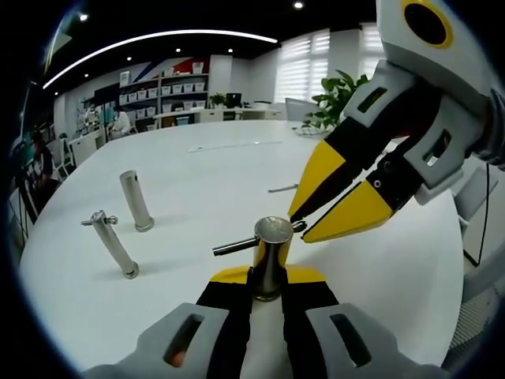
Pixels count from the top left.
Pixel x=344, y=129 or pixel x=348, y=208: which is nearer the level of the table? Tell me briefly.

Pixel x=348, y=208 is lower.

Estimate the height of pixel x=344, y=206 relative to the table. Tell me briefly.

It's 8.0 cm up.

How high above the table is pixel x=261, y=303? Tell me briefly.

It's 0.0 cm up.

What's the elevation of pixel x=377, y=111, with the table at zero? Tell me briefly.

It's 12.8 cm up.

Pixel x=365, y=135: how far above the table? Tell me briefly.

It's 11.2 cm up.

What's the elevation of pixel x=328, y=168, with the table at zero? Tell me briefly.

It's 9.1 cm up.

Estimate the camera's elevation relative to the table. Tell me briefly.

The camera is at 12.0 cm.

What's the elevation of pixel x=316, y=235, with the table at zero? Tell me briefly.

It's 6.3 cm up.

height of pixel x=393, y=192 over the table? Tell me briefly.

Its height is 9.4 cm.

